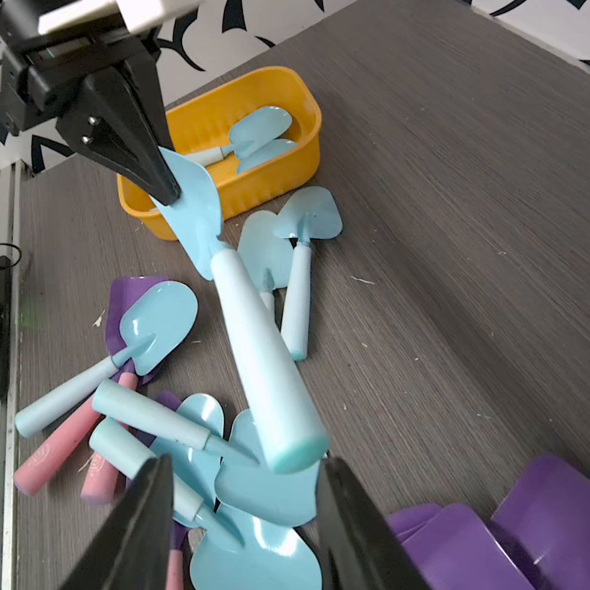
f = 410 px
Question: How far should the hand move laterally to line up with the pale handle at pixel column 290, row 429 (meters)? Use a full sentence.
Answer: The sideways correction needed to align the end effector with the pale handle at pixel column 290, row 429 is 0.012m right.

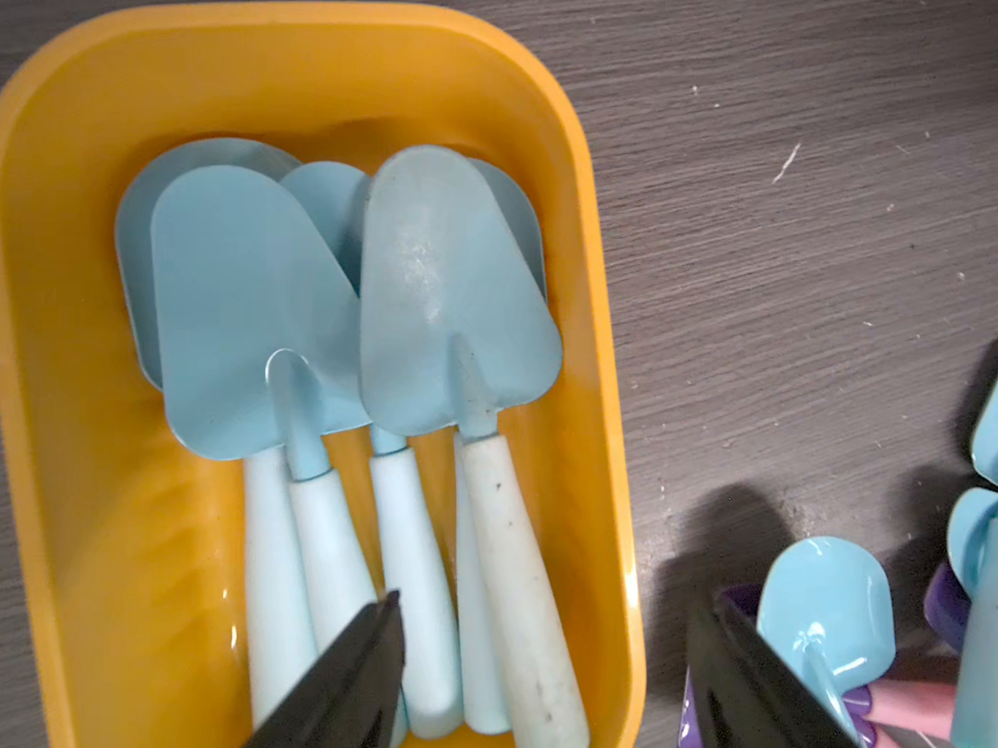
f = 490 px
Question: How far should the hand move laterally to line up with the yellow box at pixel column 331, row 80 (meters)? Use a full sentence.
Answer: The sideways correction needed to align the end effector with the yellow box at pixel column 331, row 80 is 0.064m left.

